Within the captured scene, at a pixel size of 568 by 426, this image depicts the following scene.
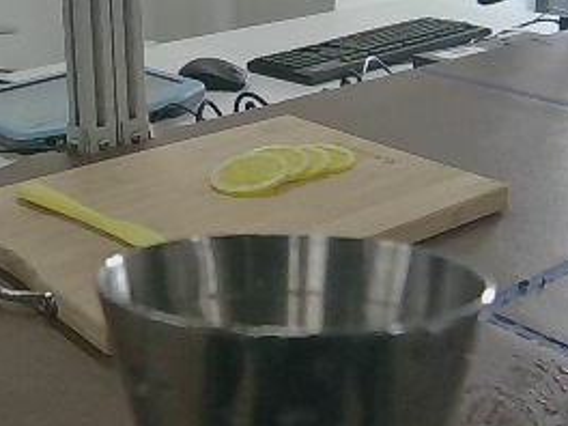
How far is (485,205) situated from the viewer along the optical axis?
27.87 inches

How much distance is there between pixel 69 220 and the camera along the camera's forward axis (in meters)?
0.658

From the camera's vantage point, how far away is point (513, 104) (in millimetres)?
966

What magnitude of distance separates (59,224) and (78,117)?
0.568 feet

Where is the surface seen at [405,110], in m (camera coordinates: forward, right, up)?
(0.955, 0.115, 0.097)

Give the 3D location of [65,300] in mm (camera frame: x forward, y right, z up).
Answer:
(560, -122, -49)

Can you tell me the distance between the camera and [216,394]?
189 millimetres

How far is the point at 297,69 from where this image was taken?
145.9 centimetres

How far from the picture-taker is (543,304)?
589mm

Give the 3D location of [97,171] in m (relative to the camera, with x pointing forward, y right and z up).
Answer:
(0.742, -0.139, 0.031)

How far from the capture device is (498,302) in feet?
1.943

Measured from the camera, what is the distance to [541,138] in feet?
2.842

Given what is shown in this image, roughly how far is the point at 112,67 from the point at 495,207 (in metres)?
0.318

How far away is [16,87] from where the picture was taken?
4.365 ft

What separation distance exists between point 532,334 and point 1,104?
0.877 metres
